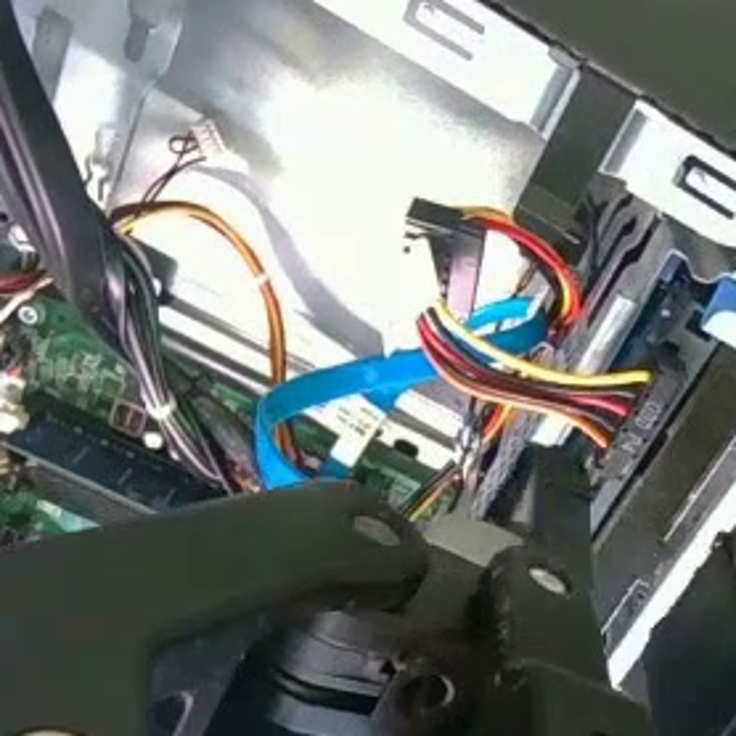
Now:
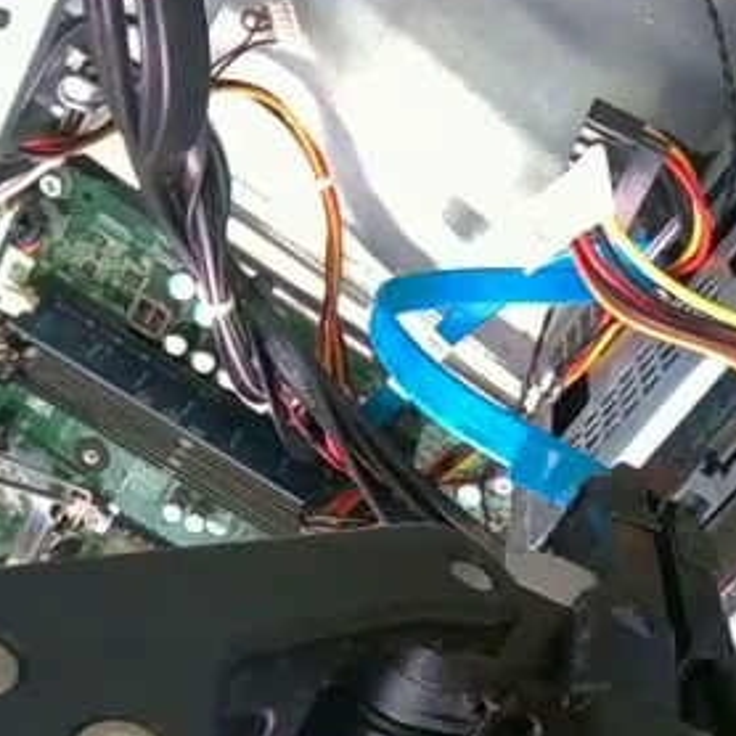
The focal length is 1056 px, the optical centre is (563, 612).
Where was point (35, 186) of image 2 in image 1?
[14, 317]
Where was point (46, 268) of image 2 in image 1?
[35, 386]
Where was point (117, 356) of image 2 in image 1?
[102, 457]
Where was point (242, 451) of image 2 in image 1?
hidden
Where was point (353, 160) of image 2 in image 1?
[295, 253]
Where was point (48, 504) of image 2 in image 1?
hidden
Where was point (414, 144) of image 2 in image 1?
[343, 230]
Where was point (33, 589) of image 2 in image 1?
on the gripper
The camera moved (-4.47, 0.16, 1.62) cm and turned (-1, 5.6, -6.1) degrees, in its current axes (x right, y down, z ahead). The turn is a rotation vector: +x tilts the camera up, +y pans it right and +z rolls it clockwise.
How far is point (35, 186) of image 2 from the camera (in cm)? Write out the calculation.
In image 1: (14, 317)
Lens distortion: too large to triangulate
Estimated depth ≈ 29.6 cm
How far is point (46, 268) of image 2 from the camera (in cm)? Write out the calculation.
In image 1: (35, 386)
Lens distortion: small
Corrected for the turn = (35, 386) rotated by (1, -5.6, 6.1) degrees = (-73, 290)
Parallax in x = -73 - 46 = -119 px
Pixels from centre = -73 - 563 = -636 px
Depth = (focal length · move right - pixels from centre · move ahead) / parallax = (1056 · (-4.47) - (-636) · 1.62) / (-119) = (-4720.32 - (-1030.32)) / (-119) = -3690 / (-119) = 31.0 cm
